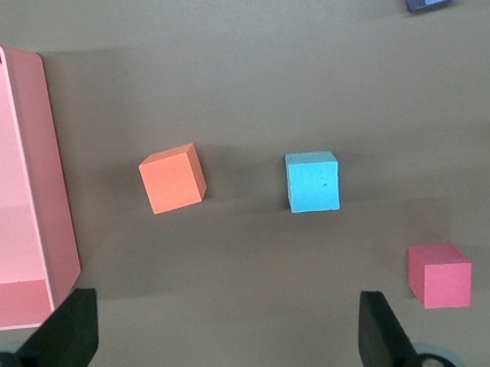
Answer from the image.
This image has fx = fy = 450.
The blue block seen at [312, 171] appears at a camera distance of 0.518 m.
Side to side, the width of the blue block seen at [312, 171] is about 0.057 m.
